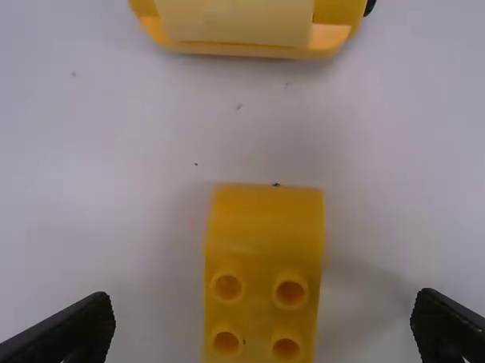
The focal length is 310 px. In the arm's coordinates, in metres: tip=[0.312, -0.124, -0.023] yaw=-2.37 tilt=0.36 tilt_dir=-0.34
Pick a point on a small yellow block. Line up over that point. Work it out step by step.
Small yellow block: pixel (264, 264)
Where the gripper would land: (263, 308)
Error right in the image ≈ 0.003 m
Error up in the image ≈ 0.018 m
Image right, in the arm's axes = (cos(yaw), sin(yaw)) = (cos(-2.37), sin(-2.37)) = (-0.717, -0.697)
Image up, in the arm's axes = (-sin(yaw), cos(yaw)) = (0.697, -0.717)
Move = error right × image right + error up × image up = 0.003 × (-0.717, -0.697) + 0.018 × (0.697, -0.717) = (0.010, -0.015) m
New position = tip + move = (0.312, -0.124) + (0.010, -0.015) = (0.322, -0.139) m
Length of the move = √(0.010² + (-0.015)²) = 0.018 m
Lined up before the move (within 0.02 m)? 0.018 < 0.02, so yes
